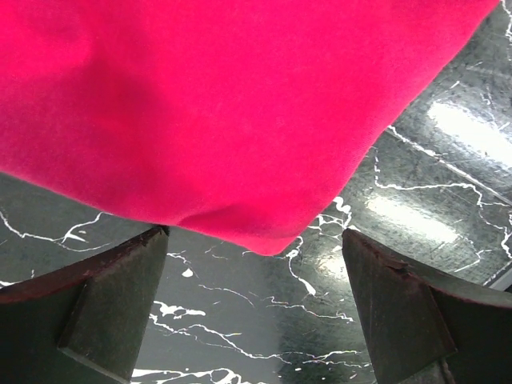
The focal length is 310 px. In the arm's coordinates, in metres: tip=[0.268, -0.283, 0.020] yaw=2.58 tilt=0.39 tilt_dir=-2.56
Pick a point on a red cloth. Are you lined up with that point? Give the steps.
Red cloth: at (221, 119)
Going straight down, the gripper lands at: (253, 235)
Error right in the picture ≈ -0.013 m
Error up in the picture ≈ 0.060 m
Picture right, in the arm's axes = (cos(yaw), sin(yaw)) = (cos(2.58), sin(2.58)) = (-0.846, 0.533)
Picture up, in the arm's axes = (-sin(yaw), cos(yaw)) = (-0.533, -0.846)
Move = error right * picture right + error up * picture up = -0.013 * (-0.846, 0.533) + 0.060 * (-0.533, -0.846) = (-0.021, -0.058) m
Goal = tip + move = (0.268, -0.283) + (-0.021, -0.058) = (0.247, -0.341) m
Distance to move = sqrt((-0.021)^2 + (-0.058)^2) = 0.062 m
Lined up (within 0.02 m)? 0.062 >= 0.02, so no
